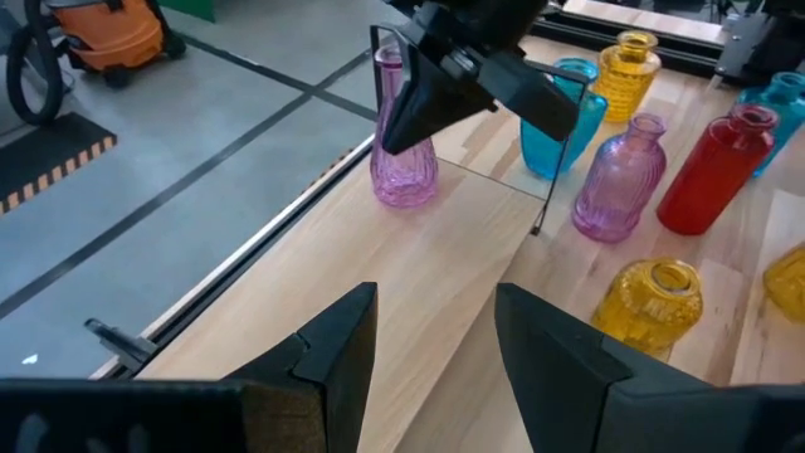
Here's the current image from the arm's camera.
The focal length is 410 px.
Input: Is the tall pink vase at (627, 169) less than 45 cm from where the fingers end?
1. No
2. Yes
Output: 2
